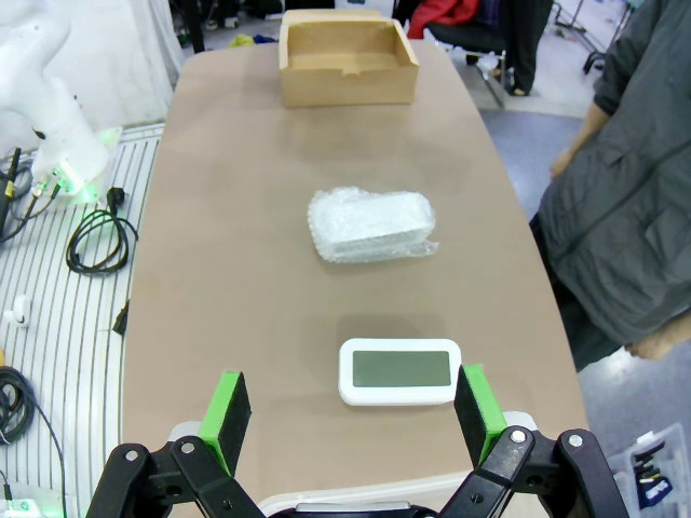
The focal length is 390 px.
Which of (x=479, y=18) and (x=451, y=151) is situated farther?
(x=479, y=18)

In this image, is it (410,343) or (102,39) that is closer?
(410,343)

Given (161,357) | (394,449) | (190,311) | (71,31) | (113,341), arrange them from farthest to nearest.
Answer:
(71,31) → (113,341) → (190,311) → (161,357) → (394,449)

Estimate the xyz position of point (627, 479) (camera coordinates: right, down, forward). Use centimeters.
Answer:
(105.2, 79.2, 103.9)

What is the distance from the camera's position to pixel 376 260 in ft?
1.746

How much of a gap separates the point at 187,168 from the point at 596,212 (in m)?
0.669

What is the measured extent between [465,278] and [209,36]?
271.0cm

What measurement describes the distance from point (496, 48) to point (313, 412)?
7.059 feet

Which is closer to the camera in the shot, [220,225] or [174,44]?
[220,225]

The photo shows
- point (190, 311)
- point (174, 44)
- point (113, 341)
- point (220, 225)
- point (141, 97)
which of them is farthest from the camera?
point (174, 44)

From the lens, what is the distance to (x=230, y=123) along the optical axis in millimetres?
655

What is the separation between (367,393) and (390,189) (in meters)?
0.319

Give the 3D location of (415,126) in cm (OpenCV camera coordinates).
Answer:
(12.3, -25.0, 66.5)

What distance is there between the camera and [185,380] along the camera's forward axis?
0.444 m

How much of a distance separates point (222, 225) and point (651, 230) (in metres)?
0.618

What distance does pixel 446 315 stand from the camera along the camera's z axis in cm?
49.7

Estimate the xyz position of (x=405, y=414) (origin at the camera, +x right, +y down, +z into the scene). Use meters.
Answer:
(0.070, 0.172, 0.436)

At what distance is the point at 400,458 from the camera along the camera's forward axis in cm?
41.1

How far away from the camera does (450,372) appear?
41.6cm

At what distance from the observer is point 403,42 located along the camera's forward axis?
0.658 metres

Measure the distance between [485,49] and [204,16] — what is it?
6.184ft

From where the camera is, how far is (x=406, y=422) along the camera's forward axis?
431mm

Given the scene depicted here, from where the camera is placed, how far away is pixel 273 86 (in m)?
0.709
